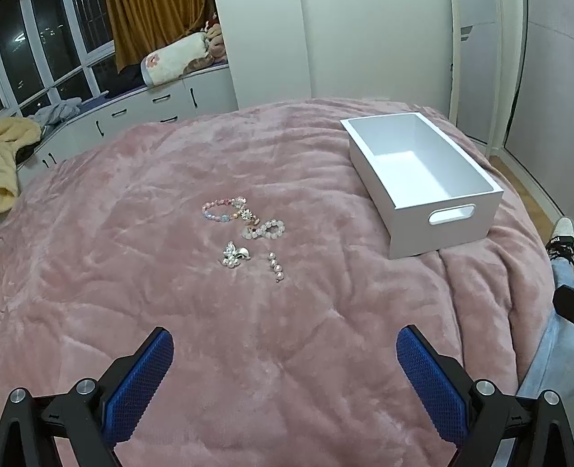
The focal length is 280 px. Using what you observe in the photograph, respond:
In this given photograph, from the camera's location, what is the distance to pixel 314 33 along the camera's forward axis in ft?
3.669

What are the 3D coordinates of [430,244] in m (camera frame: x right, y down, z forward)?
(0.215, 0.013, 0.375)

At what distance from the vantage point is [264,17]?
38.94 inches

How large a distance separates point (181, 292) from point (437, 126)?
68.9cm

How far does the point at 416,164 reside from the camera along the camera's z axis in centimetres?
54.1

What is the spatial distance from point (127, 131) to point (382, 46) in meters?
1.276

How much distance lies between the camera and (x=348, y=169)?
1.840ft

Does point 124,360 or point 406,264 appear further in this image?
point 406,264

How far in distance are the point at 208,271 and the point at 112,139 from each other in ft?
2.274

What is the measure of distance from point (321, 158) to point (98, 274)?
1.673 feet

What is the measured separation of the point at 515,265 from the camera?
0.298 m

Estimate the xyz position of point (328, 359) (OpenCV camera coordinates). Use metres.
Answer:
(0.050, 0.150, 0.308)

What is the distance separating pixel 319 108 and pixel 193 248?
55.5 cm

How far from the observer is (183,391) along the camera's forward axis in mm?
292

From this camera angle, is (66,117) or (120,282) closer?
(120,282)

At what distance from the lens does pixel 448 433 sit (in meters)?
0.057

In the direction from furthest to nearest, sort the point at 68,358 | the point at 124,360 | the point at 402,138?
the point at 402,138, the point at 68,358, the point at 124,360

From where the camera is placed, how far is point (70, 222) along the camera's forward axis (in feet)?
1.600

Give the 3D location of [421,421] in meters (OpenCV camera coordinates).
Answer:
(0.156, 0.213, 0.237)

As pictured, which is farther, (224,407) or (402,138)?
(402,138)

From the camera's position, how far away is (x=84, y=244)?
45.8cm

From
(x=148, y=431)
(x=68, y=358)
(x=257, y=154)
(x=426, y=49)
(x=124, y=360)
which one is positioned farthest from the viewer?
(x=426, y=49)

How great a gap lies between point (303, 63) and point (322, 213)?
105.6cm
